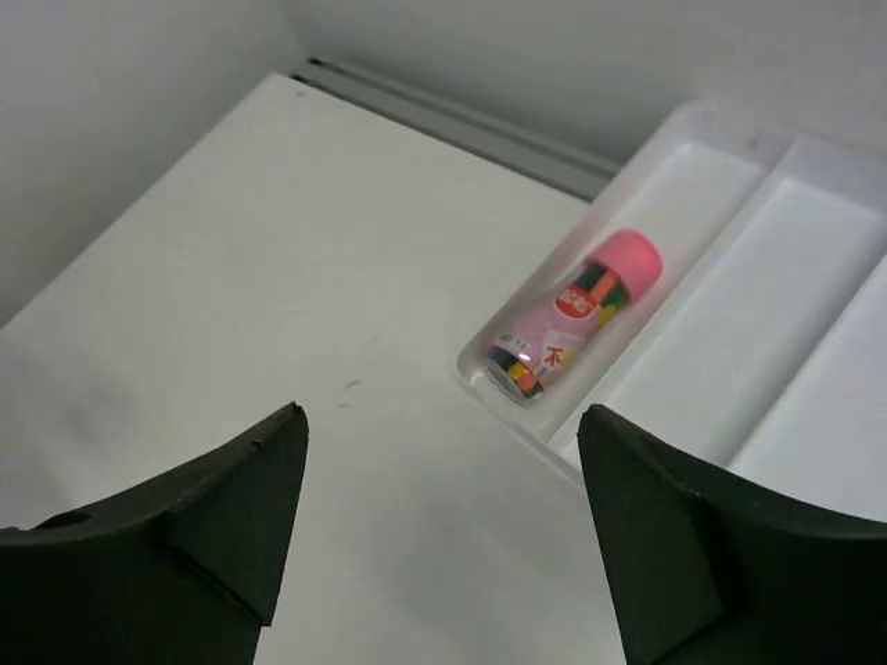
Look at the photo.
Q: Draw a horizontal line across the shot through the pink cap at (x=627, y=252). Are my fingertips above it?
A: No.
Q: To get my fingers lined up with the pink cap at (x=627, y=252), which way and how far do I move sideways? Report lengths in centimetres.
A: 11.2 centimetres right or so.
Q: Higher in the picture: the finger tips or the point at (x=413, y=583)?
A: In the picture, the finger tips appear higher than the point at (x=413, y=583).
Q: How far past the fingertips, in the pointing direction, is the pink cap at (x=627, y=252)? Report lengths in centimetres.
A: Approximately 17.9 centimetres.
